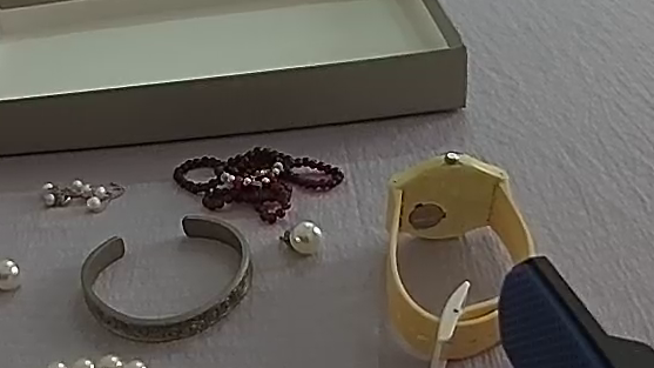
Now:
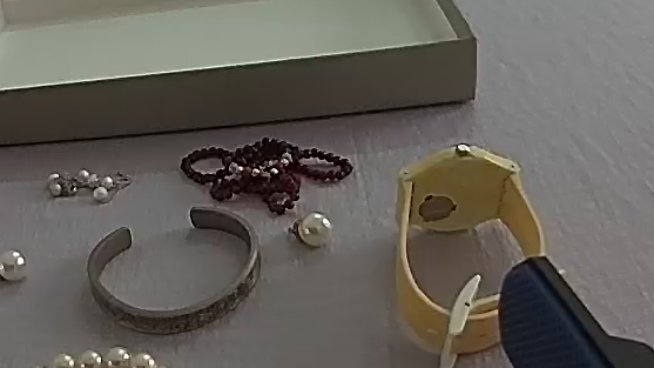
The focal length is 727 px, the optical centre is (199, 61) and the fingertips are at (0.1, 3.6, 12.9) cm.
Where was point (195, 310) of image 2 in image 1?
[187, 318]
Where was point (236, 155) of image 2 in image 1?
[228, 165]
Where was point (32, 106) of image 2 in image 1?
[25, 116]
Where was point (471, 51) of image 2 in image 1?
[461, 59]
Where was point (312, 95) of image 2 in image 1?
[304, 105]
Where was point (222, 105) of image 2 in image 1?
[214, 115]
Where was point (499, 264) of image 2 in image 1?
[490, 271]
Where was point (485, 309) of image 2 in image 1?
[475, 315]
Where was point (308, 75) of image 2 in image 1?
[299, 85]
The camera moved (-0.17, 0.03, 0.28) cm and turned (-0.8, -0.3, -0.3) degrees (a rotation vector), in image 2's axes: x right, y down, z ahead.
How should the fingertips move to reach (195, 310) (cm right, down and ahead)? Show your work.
Match in image 1: (187, 318)
Lens distortion: small
Without the rotation = (187, 318) rotated by (0.8, 0.3, 0.3) degrees = (190, 307)
Parallax in x = 190 - 195 = -5 px, too small to triangulate
Depth by eye ≈ 24.2 cm
Right of the camera ≈ -0.2 cm
Down from the camera ≈ 8.7 cm
Offset = (right, down, depth) - fingertips = (-0.2, 8.7, 24.2) - (0.1, 3.6, 12.9) = (-0.3, 5.1, 11.3) cm
Is that point where the fingertips would close? no
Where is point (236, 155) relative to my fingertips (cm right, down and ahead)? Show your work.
Match in image 1: (228, 165)
Lens distortion: small
Without the rotation = (228, 165) rotated by (0.8, 0.3, 0.3) degrees = (231, 155)
Parallax in x = 231 - 236 = -5 px, too small to triangulate
Depth by eye ≈ 33.0 cm
Right of the camera = (x - centre x) × depth / focal length = (236 - 199) × 33.0 / 727 = 1.7 cm
Down from the camera = (y - centre y) × depth / focal length = (155 - 61) × 33.0 / 727 = 4.3 cm
Offset = (right, down, depth) - fingertips = (1.7, 4.3, 33.0) - (0.1, 3.6, 12.9) = (1.6, 0.7, 20.1) cm
Is that point where the fingertips would close? no
